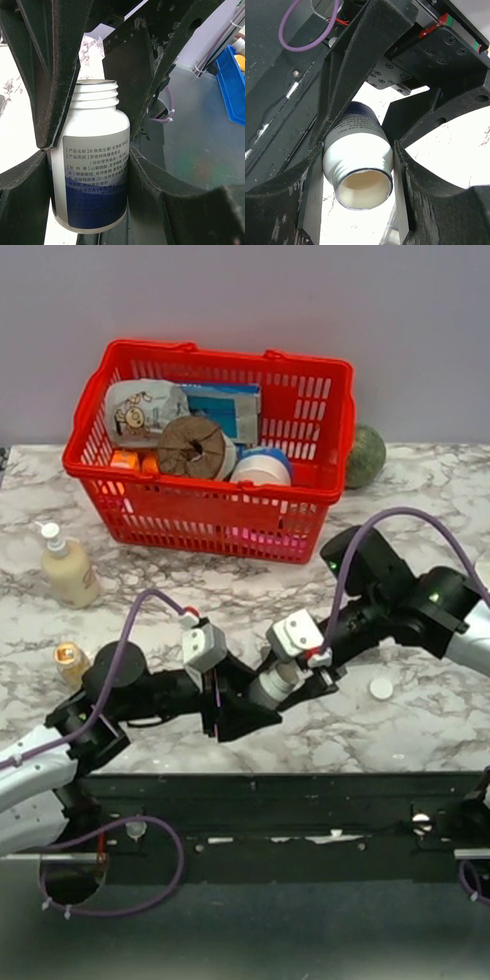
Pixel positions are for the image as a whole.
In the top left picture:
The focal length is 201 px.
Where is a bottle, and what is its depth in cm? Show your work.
Pixel: (90, 168)
Edge pixels: (50, 154), (128, 158)
Apparent span = √((128 − 50)² + (158 − 154)²) = 78 px
Actual span ≈ 4.4 cm
Distance from the camera = focal length × actual span / apparent span = 201 × 4.4 / 78 = 11.3 cm
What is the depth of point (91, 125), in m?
0.101
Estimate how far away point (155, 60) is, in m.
0.112
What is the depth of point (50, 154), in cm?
11.5
